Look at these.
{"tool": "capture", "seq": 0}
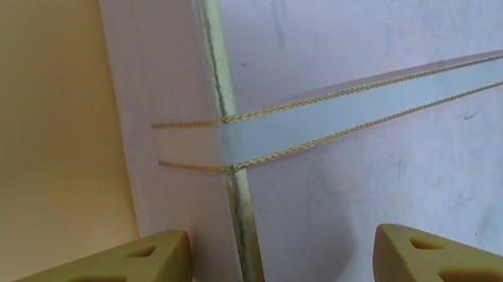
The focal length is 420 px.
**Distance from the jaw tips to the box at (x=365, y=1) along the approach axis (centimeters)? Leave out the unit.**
3.0

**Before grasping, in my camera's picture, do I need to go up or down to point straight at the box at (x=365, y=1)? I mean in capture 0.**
up

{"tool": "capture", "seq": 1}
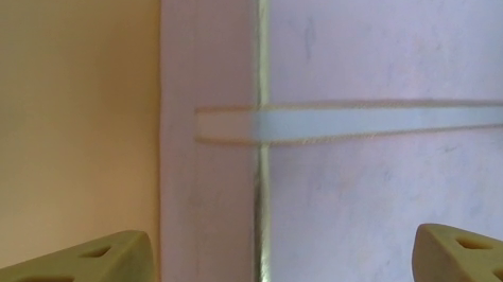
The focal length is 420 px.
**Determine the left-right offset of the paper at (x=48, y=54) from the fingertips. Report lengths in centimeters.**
left by 7.7

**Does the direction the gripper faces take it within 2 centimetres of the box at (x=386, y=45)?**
Nope.

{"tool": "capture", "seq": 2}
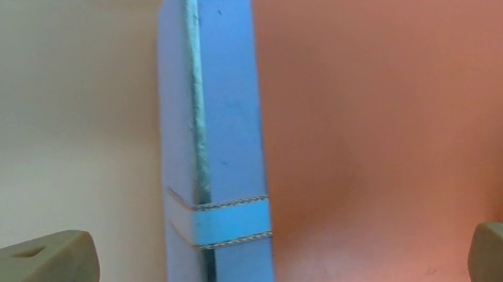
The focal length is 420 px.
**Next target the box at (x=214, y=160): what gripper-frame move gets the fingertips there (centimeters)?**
left by 1.6, up by 1.2, forward by 1.5

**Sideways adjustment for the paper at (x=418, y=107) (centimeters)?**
right by 4.1

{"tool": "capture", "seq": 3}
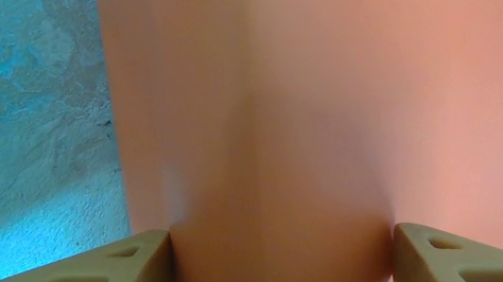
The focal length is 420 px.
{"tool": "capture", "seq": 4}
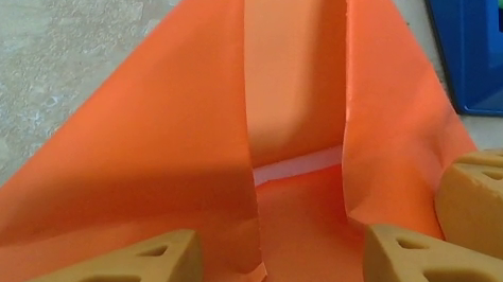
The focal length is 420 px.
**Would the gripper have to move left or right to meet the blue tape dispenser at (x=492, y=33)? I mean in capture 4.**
right

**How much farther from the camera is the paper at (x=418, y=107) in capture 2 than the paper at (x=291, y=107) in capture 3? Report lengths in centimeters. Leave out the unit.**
3.7

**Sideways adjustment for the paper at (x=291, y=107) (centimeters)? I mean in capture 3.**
right by 0.2

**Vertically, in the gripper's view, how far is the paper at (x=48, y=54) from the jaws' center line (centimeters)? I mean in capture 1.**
up by 2.4

